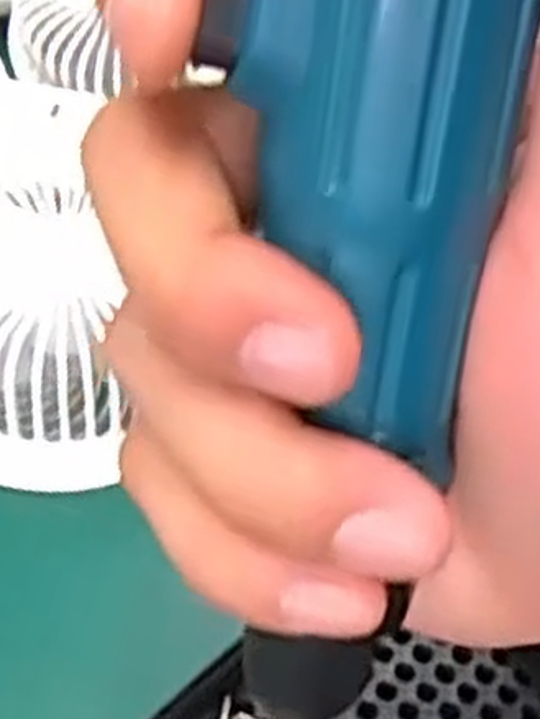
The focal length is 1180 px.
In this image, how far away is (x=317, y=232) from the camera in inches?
5.83

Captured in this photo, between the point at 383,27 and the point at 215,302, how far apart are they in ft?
0.13

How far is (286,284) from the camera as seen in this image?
147mm

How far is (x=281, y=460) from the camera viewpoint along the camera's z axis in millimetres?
155

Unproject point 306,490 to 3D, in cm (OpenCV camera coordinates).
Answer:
(0.5, 1.6, 15.5)

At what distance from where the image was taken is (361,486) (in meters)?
0.16

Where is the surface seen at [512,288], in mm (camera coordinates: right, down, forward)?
(31, -9, 153)

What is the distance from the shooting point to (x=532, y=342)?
6.07 inches

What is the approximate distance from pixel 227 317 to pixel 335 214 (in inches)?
0.73

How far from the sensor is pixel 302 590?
0.17 metres

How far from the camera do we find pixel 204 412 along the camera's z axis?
158mm

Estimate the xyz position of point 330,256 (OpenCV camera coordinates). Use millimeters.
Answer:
(8, -13, 149)

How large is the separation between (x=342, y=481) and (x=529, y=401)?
0.03 m

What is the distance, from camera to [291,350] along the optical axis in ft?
0.48

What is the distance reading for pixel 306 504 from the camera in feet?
0.51
